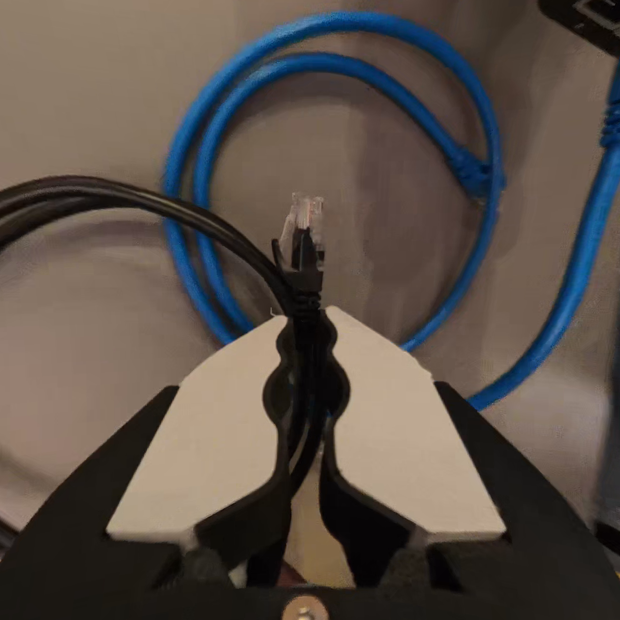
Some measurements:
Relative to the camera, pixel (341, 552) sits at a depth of 21.2 cm.
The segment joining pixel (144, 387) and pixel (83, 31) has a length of 12.3 cm.
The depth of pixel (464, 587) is 5.2 cm.
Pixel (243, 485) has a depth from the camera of 6.7 cm.
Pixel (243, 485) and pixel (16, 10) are 15.6 cm apart.
